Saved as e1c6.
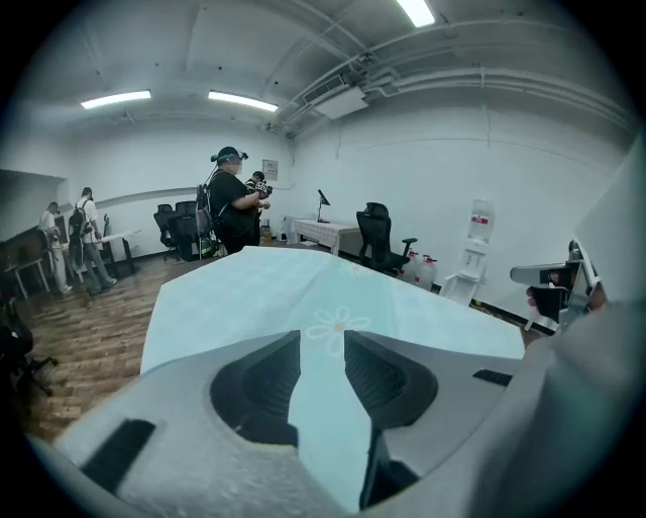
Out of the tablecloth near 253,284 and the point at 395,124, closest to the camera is the tablecloth near 253,284.
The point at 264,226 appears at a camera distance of 3.96 metres.
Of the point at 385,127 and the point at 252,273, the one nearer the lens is the point at 252,273.
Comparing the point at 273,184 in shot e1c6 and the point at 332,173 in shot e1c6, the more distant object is the point at 273,184 in shot e1c6.
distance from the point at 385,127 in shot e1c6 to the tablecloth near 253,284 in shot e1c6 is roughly 2.92 metres
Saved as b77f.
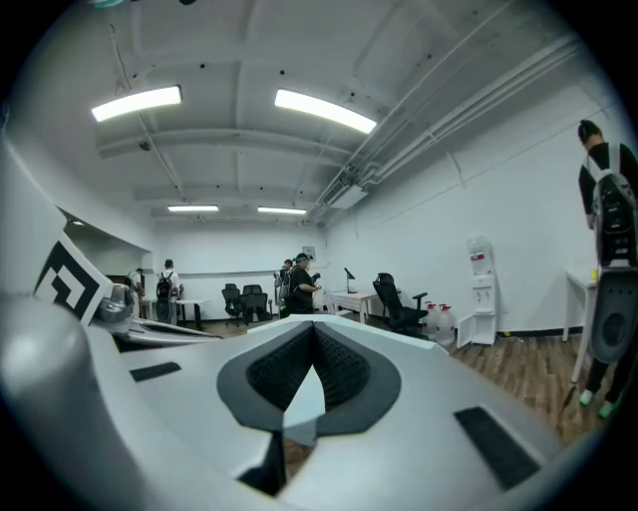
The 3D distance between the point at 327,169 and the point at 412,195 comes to 1.83 metres.
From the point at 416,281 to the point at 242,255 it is 4.42 metres.
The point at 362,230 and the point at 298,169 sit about 2.05 metres from each other.
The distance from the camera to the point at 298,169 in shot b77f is 3.02 metres.
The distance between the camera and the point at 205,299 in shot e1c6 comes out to 0.39 metres.
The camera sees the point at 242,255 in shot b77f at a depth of 4.30 metres.
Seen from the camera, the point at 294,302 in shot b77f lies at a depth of 2.15 metres.
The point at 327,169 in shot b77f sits 3.08 metres from the camera.
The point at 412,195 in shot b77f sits 2.32 metres from the camera.
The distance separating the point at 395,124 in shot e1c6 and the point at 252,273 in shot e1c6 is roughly 2.86 metres.
